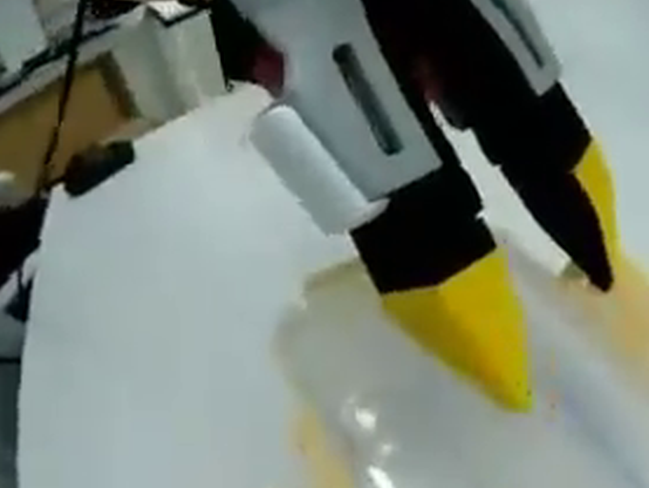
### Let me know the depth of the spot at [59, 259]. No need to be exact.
Approx. 17in.

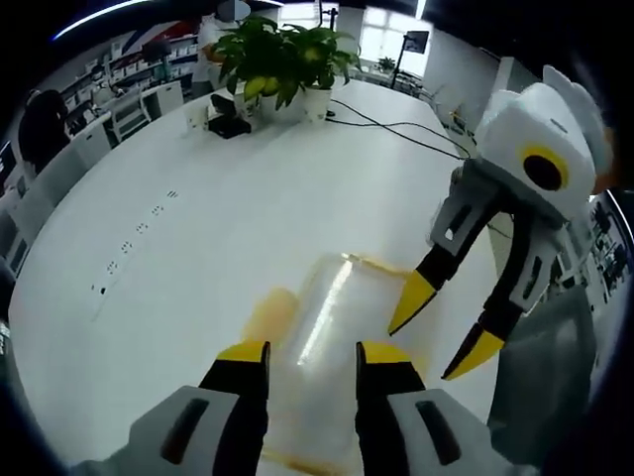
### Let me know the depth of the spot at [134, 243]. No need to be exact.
Approx. 10in.

